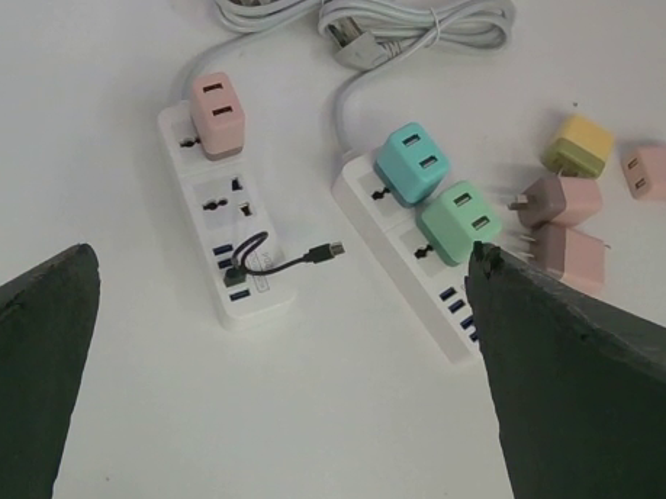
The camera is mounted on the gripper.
Operator: Sweeping across the image from its left edge, which of the teal plug at x=459, y=222 or the pink plug at x=215, y=100 would the gripper draw level with first?
Robot: the pink plug
Operator: If you crop this photo a little at a time from the top edge, which of the pink plug at x=215, y=100 or the teal plug at x=459, y=222 gets cut off first?
Robot: the pink plug
Operator: To stack the teal plug at x=459, y=222 on top of the pink plug at x=215, y=100, which way across the picture must the teal plug at x=459, y=222 be moved, right or left?
Robot: left
